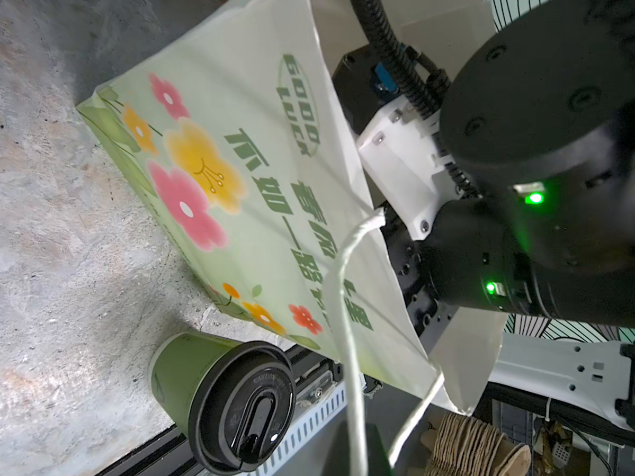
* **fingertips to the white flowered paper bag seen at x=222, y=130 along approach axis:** 10.2 centimetres.
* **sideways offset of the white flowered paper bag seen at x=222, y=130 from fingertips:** 5.9 centimetres to the left.
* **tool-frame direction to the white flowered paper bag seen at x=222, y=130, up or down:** Up.
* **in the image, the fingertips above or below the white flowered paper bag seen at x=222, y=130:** Below.
